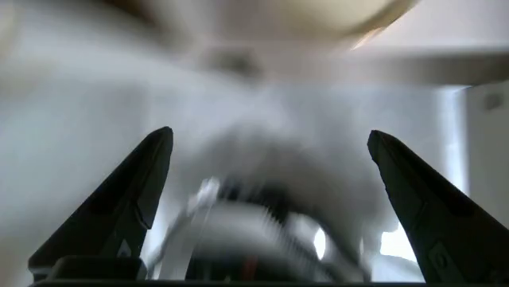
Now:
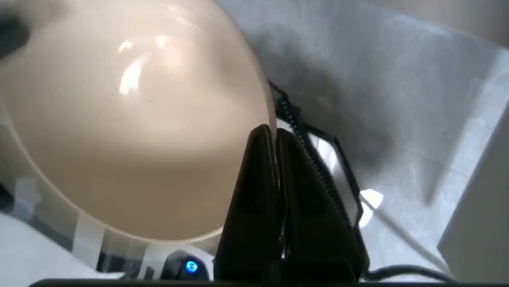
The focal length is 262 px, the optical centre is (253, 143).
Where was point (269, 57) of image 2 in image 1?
[246, 147]
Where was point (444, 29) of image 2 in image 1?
[386, 83]
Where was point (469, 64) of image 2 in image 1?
[423, 105]
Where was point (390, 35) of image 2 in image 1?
[342, 101]
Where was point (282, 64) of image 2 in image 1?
[259, 150]
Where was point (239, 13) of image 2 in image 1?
[211, 118]
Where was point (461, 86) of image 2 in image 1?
[425, 126]
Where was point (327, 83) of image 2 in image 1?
[304, 156]
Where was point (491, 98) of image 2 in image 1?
[458, 129]
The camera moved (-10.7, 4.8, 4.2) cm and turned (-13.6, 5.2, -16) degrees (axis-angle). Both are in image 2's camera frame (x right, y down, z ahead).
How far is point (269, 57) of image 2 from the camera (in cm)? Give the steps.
Match in image 1: (246, 147)
Lens distortion: small
With the camera's turn undone = (246, 147) rotated by (13.6, -5.2, 16) degrees = (230, 79)
Parallax in x = 230 - 269 = -39 px
Pixels from centre = 230 - 253 = -23 px
Depth = (focal length * move right - pixels from centre * move ahead) / parallax = (262 * (-10.7) - (-23) * 4.2) / (-39) = (-2803.4 - (-96.6)) / (-39) = -2706.8 / (-39) = 69.4 cm
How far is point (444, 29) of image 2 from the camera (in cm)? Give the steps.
Match in image 1: (386, 83)
Lens distortion: small
With the camera's turn undone = (386, 83) rotated by (13.6, -5.2, 16) degrees = (385, 56)
Parallax in x = 385 - 444 = -59 px
Pixels from centre = 385 - 253 = 132 px
Depth = (focal length * move right - pixels from centre * move ahead) / parallax = (262 * (-10.7) - 132 * 4.2) / (-59) = (-2803.4 - 554.4) / (-59) = -3357.8 / (-59) = 56.9 cm
